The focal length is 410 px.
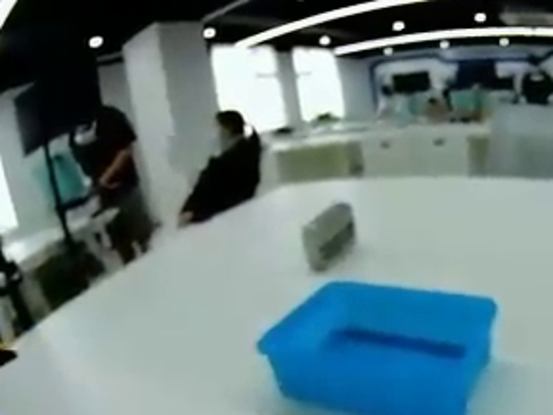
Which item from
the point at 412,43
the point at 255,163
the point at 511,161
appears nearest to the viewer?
the point at 511,161

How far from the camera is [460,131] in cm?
250.4

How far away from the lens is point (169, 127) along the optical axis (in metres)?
4.104

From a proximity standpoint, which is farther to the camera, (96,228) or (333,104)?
(333,104)

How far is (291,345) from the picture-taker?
1.111 feet

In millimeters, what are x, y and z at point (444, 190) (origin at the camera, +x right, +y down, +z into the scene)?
(387, -53, 900)

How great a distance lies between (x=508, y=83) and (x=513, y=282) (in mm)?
5333

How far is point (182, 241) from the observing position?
37.99 inches

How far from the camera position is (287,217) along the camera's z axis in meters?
0.939

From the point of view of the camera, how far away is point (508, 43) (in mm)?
4612

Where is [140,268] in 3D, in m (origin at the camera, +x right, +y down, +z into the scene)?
(-0.298, 0.114, 0.848)

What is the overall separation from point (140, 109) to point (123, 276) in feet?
12.507

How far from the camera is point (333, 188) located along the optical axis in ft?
3.747

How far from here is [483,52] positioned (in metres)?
4.853

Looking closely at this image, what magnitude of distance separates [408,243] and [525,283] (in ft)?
0.722

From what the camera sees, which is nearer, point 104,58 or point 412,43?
point 104,58

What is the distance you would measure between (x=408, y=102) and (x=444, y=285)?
526.0cm

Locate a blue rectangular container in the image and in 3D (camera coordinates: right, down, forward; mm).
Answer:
[383, 352], at (96, 132, 342)
